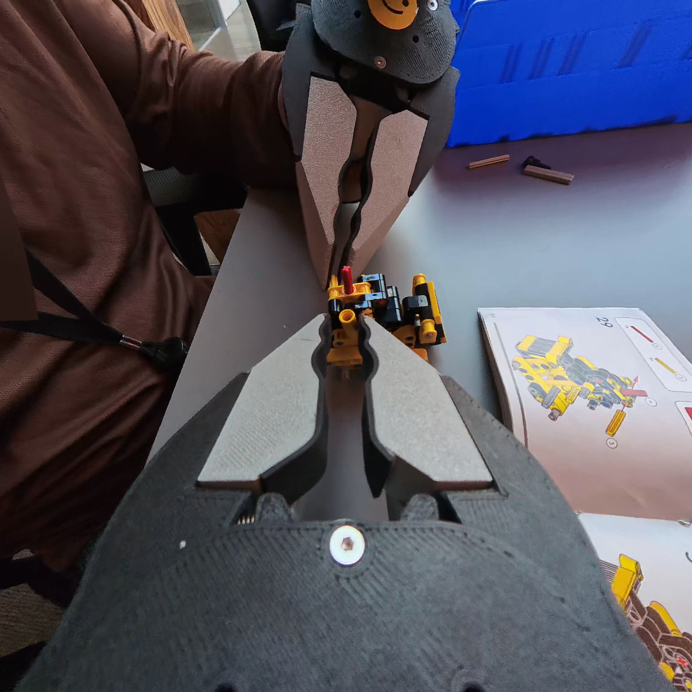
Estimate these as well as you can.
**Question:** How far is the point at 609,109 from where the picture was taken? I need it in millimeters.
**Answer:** 266

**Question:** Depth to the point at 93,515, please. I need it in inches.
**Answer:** 10.7

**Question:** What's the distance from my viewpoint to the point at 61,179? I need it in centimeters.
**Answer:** 21.7

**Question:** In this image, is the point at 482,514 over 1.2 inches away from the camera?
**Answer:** yes

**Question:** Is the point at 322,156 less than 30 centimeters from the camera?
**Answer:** yes

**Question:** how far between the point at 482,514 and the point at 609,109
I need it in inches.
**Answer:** 15.4

